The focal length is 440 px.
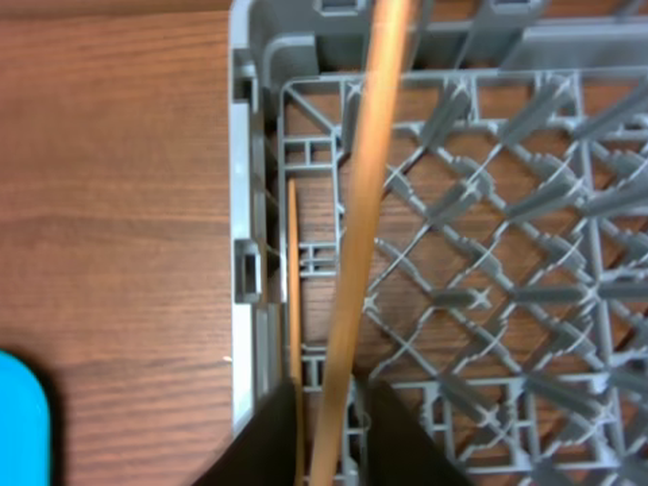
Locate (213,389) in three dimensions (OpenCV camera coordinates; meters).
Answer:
(-0.072, 0.096, 0.289)

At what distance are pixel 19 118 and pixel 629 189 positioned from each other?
0.404 metres

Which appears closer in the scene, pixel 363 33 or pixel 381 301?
pixel 363 33

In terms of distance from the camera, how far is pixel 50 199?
0.309 meters

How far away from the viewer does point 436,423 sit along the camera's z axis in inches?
10.79

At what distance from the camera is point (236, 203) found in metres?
0.203

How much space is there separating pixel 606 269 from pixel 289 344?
213 millimetres

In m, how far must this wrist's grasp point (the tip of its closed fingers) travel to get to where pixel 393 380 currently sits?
0.198

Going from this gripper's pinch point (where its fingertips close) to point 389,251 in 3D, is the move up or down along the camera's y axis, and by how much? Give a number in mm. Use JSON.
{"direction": "up", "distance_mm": 29}

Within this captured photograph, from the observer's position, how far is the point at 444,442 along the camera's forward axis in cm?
27.2

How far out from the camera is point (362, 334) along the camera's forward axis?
0.942 feet

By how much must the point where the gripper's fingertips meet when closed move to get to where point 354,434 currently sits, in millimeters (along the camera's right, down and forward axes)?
(17, 83, 174)

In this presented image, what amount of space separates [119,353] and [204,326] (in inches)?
2.35

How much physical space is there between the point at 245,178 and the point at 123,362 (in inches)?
6.73

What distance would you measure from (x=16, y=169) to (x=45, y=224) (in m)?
0.047

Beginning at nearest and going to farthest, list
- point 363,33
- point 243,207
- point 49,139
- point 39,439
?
1. point 243,207
2. point 363,33
3. point 39,439
4. point 49,139

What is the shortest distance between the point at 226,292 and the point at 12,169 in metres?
0.178

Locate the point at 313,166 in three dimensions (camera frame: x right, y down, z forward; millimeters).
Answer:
(-7, -51, 294)

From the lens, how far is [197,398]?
28.9 cm

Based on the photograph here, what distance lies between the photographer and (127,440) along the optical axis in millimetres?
287

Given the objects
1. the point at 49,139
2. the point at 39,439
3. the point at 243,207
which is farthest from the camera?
the point at 49,139

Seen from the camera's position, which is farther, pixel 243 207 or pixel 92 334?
pixel 92 334

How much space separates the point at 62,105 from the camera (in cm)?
31.7

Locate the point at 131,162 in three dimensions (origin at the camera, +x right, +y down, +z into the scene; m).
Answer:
(-0.135, -0.057, 0.310)

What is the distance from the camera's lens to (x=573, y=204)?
0.292 meters

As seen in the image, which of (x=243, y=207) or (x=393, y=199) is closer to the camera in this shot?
(x=243, y=207)

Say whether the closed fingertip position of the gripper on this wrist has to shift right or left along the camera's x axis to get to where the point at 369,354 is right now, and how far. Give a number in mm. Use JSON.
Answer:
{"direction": "right", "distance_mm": 28}
